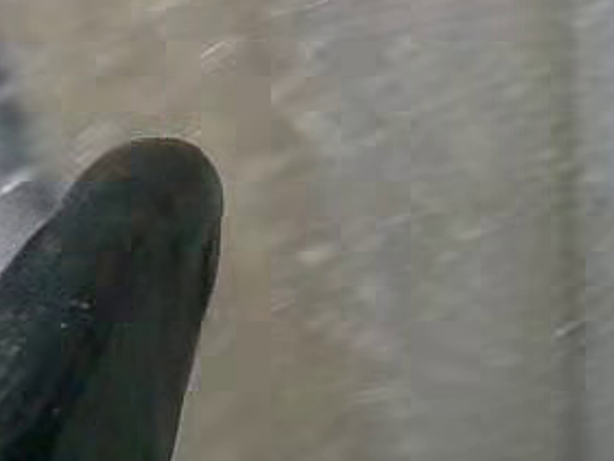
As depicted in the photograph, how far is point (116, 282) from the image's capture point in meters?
0.073

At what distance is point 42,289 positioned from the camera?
7.1 centimetres

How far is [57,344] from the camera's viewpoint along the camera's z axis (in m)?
0.066

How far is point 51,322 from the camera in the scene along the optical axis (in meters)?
0.068

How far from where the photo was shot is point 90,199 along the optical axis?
84 mm

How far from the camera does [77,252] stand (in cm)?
7.4

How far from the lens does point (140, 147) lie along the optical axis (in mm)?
101

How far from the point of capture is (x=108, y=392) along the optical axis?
2.74 inches
